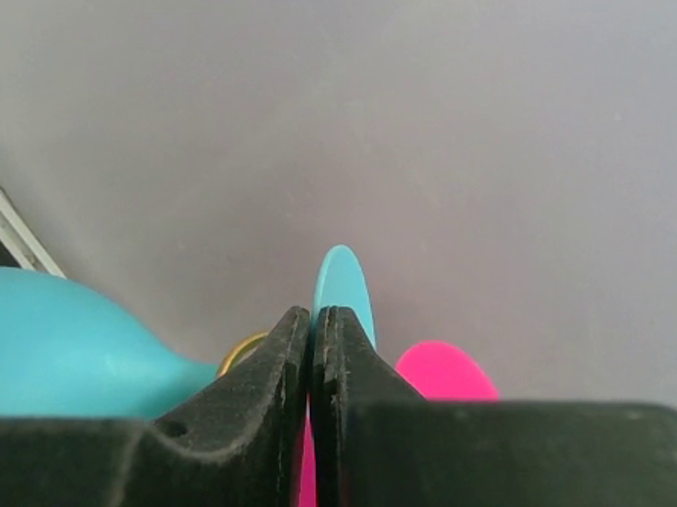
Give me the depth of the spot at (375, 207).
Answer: Around 36.8 cm.
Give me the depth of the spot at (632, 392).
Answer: Around 34.1 cm.
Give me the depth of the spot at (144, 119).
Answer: Around 43.1 cm.
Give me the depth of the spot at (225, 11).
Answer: Around 36.3 cm.
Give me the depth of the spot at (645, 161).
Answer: Around 28.5 cm.
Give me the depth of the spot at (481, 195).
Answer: Around 33.2 cm.
